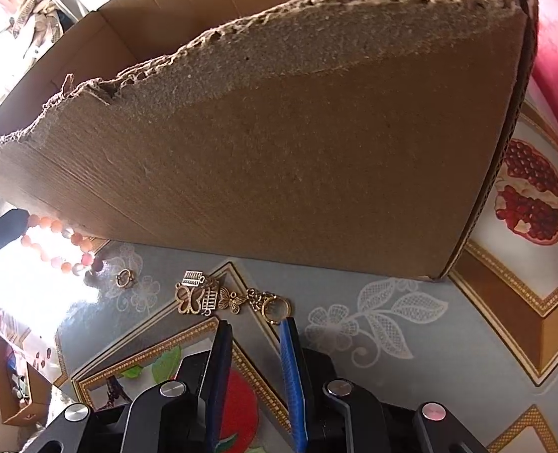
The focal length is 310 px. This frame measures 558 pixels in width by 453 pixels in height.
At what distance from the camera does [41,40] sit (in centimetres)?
123.0

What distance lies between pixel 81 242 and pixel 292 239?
175 millimetres

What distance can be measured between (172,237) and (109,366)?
0.087m

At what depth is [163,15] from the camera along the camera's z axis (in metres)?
0.245

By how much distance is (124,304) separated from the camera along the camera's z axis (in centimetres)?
16.3

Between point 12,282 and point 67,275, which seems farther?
point 12,282

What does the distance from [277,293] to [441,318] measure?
0.239 feet

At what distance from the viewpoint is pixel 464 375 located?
0.309ft

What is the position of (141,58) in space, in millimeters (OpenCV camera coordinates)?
(-154, -201, 296)

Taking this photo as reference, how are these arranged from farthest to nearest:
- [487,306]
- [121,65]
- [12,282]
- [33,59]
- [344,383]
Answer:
[33,59] → [121,65] → [12,282] → [487,306] → [344,383]

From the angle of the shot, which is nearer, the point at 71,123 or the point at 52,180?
the point at 71,123

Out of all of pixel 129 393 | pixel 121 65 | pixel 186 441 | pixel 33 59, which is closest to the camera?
pixel 186 441

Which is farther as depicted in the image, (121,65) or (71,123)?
(121,65)

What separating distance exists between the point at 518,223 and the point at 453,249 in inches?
2.39

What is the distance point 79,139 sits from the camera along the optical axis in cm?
7.6

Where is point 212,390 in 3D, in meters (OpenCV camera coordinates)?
(-0.018, 0.046, 0.076)

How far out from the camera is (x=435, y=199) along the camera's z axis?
0.068 meters

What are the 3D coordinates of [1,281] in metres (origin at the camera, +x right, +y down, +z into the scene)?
(-0.314, 0.054, 0.240)

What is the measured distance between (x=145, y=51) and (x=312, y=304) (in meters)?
0.327

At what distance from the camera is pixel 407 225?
0.083 metres

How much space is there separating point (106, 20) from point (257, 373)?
366 millimetres

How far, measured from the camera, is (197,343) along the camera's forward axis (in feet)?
0.449

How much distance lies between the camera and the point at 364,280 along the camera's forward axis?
128mm
